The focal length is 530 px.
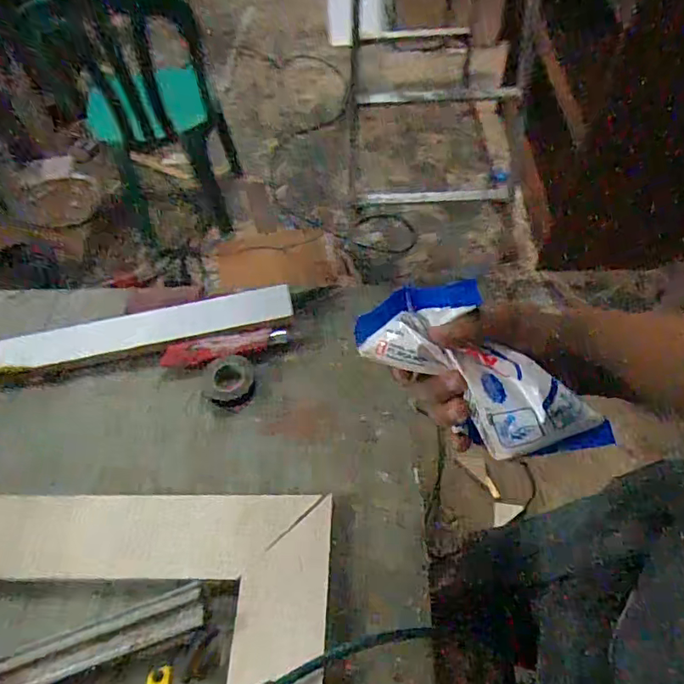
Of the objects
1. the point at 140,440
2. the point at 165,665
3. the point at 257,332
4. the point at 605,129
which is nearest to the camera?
the point at 605,129

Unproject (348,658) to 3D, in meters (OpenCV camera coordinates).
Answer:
(0.005, 0.267, 0.449)

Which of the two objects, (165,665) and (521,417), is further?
(165,665)

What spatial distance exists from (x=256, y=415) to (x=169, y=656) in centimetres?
24.2

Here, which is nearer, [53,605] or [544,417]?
[544,417]

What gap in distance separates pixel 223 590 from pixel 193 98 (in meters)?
0.48

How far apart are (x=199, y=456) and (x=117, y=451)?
8.9cm

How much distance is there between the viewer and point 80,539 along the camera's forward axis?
0.52 m

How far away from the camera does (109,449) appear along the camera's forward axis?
0.57 metres

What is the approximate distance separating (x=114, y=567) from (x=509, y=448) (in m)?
0.39

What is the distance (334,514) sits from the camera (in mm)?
528

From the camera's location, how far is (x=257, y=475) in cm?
55.5

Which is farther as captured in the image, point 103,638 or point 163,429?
point 163,429

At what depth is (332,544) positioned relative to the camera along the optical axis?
1.679 ft

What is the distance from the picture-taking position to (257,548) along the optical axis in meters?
0.51

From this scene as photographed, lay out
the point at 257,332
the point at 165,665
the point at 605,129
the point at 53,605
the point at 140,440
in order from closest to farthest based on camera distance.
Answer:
the point at 605,129 < the point at 165,665 < the point at 53,605 < the point at 140,440 < the point at 257,332

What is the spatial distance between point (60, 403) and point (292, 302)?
0.947 ft

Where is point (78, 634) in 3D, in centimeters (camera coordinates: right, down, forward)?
(-23.0, 25.5, 46.4)

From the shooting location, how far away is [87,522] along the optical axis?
0.53 meters

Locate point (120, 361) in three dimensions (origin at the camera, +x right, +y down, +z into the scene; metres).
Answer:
(-0.263, 0.023, 0.631)

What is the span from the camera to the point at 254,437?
1.914ft

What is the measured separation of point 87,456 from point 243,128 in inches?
15.39

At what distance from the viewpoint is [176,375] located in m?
0.62
